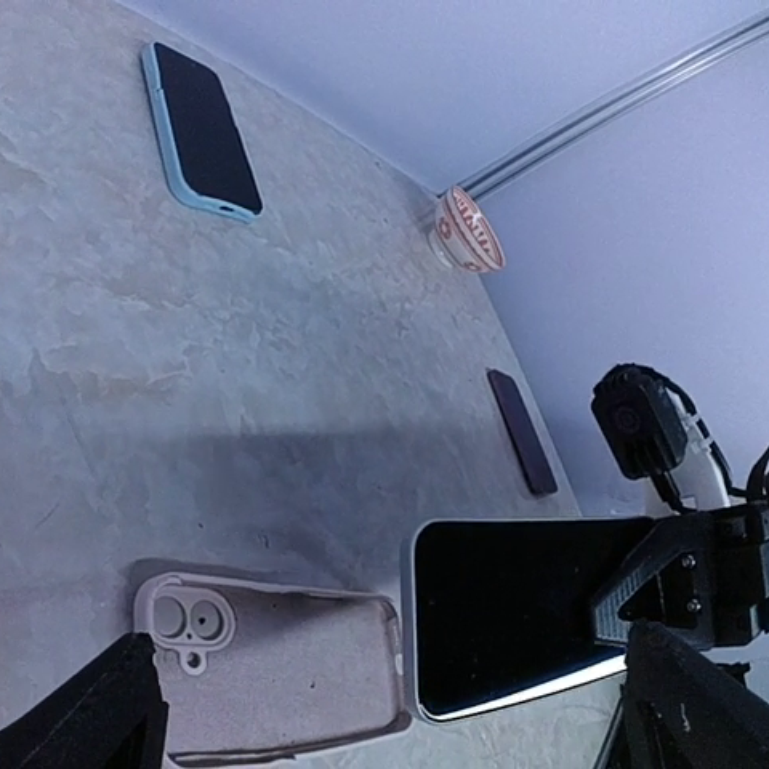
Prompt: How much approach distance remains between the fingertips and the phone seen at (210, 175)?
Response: ~28.2cm

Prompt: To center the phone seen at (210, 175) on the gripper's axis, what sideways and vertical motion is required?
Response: 10.6cm left, then 6.2cm up

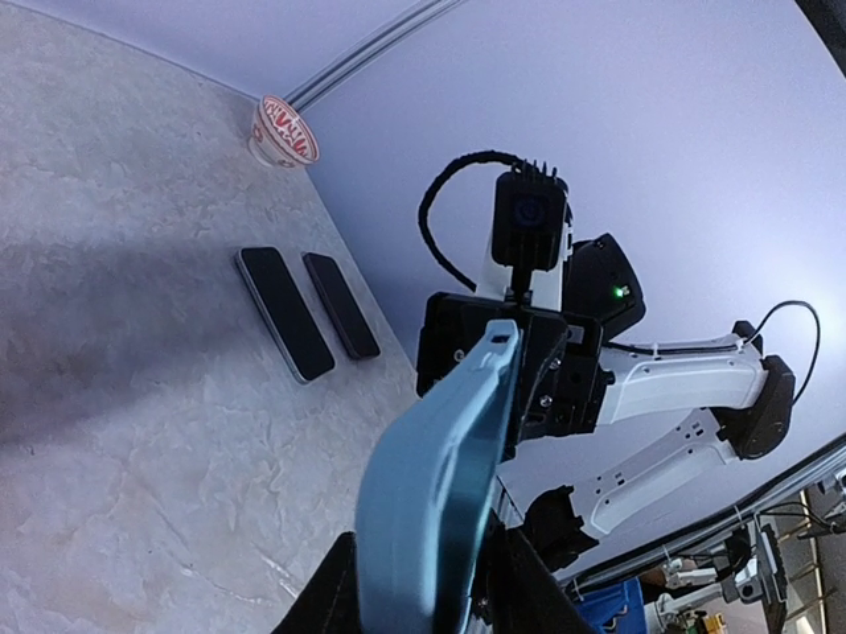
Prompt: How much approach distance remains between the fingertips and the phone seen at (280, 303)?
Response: ~34.7cm

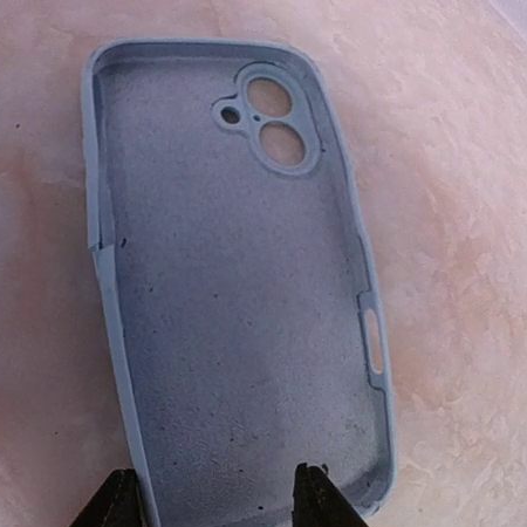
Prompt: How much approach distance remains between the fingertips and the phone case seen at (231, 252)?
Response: ~4.5cm

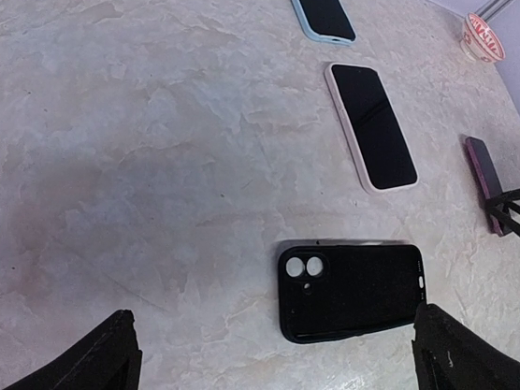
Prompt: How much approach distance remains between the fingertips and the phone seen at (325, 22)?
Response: ~34.9cm

